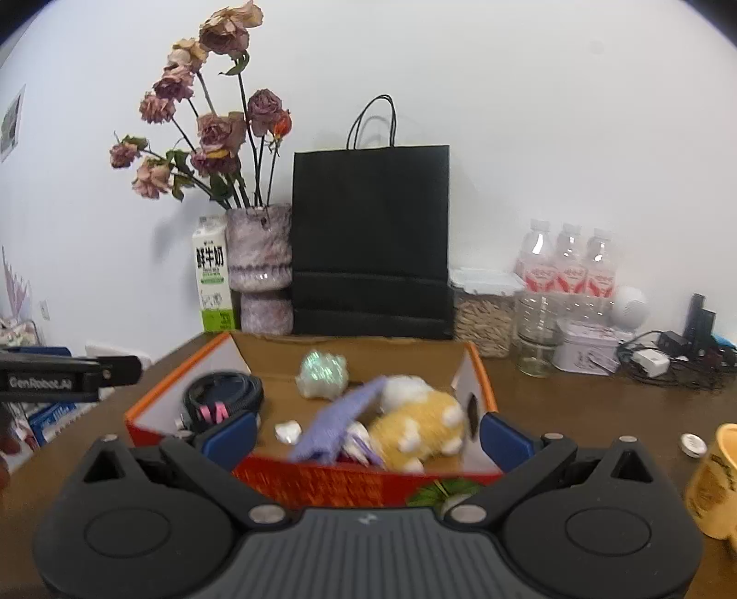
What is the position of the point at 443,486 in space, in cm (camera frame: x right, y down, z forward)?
(5.1, 10.6, 21.7)

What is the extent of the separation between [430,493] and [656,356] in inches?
20.91

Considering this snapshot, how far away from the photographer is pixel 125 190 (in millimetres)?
704

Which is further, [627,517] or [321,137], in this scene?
[321,137]

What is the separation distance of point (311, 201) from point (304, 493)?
430 millimetres

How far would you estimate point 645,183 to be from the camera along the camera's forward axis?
44.1 cm

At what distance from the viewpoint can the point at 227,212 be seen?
53.7 centimetres

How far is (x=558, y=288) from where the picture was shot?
0.51 meters

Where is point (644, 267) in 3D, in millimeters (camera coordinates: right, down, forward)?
(537, -127, 499)

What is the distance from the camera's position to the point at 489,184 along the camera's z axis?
0.53 m

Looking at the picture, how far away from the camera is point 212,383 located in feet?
1.21

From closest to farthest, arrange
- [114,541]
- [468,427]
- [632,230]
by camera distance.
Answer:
[114,541] < [468,427] < [632,230]

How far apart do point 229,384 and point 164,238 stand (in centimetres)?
58.6

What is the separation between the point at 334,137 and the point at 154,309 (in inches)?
25.97

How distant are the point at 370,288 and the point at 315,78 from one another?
43.1cm

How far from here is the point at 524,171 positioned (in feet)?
1.66

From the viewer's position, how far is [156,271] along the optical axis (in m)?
0.77

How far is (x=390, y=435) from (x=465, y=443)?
0.08m

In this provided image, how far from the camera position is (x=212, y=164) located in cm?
42.8

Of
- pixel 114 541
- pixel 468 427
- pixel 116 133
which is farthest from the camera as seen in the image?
pixel 116 133

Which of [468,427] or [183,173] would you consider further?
[183,173]

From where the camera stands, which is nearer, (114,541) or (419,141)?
(114,541)

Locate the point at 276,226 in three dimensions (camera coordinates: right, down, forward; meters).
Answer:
(-0.156, -0.181, 0.545)
